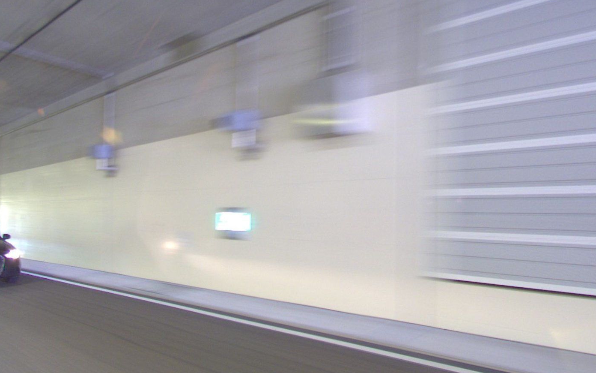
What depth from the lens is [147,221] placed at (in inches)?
372

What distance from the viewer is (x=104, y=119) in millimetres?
10860

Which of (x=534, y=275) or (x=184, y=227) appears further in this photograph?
(x=184, y=227)

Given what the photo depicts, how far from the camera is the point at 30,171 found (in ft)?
46.1

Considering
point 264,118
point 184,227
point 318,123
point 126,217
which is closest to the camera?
point 318,123

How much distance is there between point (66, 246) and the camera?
478 inches

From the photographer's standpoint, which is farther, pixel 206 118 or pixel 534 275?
pixel 206 118

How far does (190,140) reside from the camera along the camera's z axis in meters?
8.56

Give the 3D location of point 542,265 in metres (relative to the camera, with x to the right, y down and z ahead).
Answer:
(2.59, 0.82, 4.65)

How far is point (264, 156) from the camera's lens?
7254 millimetres

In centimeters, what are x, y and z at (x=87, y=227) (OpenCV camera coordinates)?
(-574, 108, 1130)

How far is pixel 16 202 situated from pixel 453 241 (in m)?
15.4

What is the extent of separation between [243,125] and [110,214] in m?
5.34

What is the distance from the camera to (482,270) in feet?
16.4

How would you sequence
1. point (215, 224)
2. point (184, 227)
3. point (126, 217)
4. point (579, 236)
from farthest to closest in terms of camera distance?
point (126, 217), point (184, 227), point (215, 224), point (579, 236)

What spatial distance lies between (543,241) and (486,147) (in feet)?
3.84

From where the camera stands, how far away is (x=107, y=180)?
10658 mm

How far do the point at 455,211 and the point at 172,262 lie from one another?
5879mm

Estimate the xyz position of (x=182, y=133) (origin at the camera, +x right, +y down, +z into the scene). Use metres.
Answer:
(-2.40, -1.05, 8.78)

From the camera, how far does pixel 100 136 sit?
1099cm

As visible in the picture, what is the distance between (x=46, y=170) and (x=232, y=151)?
8630mm

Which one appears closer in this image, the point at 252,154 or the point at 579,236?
the point at 579,236

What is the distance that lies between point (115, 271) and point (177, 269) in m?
2.50
